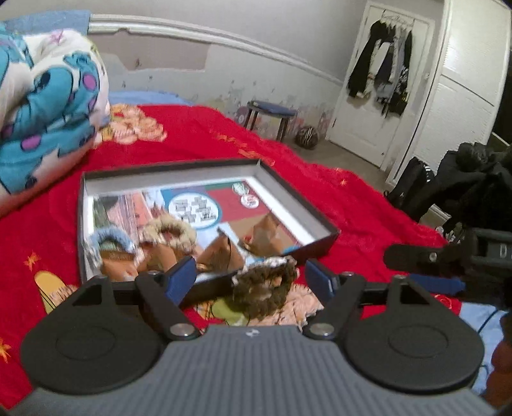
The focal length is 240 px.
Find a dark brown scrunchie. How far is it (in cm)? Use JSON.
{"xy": [256, 308], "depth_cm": 22.1}
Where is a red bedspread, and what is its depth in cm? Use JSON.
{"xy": [365, 231], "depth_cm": 39.7}
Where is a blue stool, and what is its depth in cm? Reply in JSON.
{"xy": [267, 108], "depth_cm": 130.1}
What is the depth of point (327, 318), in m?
0.06
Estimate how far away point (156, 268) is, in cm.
20.6
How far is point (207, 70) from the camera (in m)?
1.26
